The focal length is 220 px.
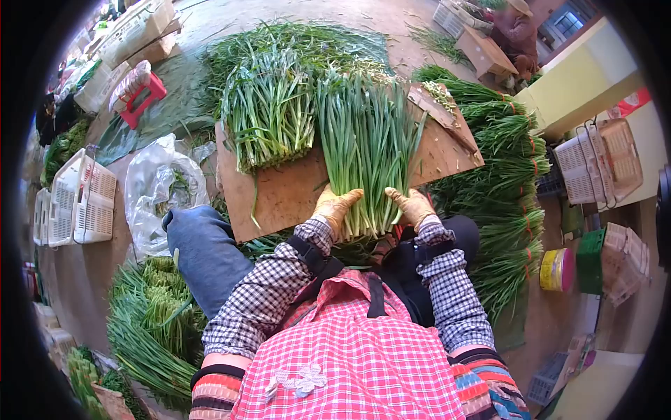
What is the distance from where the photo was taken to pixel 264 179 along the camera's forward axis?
0.466 m

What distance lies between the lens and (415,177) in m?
0.531

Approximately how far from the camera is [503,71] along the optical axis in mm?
1219

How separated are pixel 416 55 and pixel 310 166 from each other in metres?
1.461

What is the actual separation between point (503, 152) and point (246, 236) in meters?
0.987

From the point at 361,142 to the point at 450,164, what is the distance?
0.929 ft

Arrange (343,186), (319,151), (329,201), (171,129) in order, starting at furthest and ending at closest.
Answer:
1. (171,129)
2. (319,151)
3. (343,186)
4. (329,201)

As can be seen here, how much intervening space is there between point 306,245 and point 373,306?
14.7cm

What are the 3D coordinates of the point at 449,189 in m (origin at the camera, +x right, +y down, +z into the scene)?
(0.492, -0.137, 0.933)

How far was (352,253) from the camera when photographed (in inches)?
28.72

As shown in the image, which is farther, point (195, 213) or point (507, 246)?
point (507, 246)

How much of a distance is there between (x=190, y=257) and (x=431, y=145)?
25.95 inches

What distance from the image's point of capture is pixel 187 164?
0.740m

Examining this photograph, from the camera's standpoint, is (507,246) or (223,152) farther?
(507,246)

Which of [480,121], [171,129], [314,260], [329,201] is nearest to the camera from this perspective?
[314,260]

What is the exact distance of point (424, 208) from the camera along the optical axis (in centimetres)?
41.0

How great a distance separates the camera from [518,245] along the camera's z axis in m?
0.774

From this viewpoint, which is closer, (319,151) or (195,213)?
(195,213)

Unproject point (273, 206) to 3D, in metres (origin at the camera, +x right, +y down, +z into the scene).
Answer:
(-0.165, -0.028, 0.462)

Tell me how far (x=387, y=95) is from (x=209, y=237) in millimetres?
588

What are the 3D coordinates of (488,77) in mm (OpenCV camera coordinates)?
(1268, -1267, 1288)

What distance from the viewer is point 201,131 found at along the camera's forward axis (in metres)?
0.812

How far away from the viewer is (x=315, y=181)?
48.6 cm
